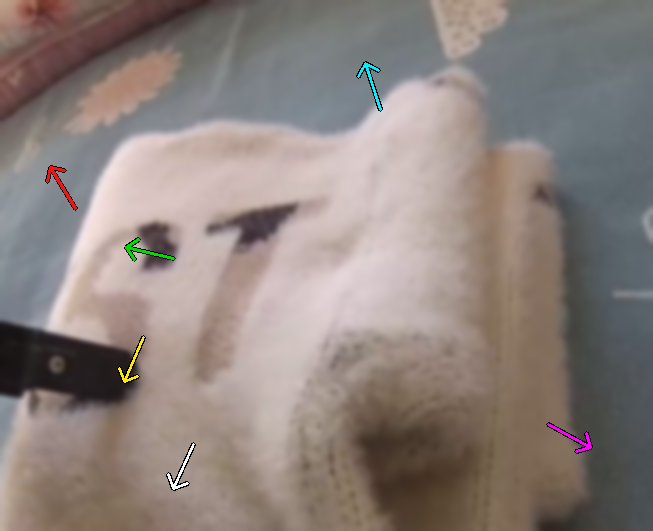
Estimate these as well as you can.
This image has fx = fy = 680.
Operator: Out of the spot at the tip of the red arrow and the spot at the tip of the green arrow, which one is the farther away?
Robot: The spot at the tip of the red arrow
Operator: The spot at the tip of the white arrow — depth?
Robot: 174 mm
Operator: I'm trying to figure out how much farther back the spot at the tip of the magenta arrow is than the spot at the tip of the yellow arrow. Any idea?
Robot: 30 mm
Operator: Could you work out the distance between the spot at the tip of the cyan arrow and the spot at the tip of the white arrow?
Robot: 384 mm
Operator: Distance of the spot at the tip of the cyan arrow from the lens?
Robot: 491 mm
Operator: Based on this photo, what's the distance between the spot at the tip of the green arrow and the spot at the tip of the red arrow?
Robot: 467 mm
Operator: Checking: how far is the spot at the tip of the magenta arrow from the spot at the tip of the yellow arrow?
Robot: 158 mm
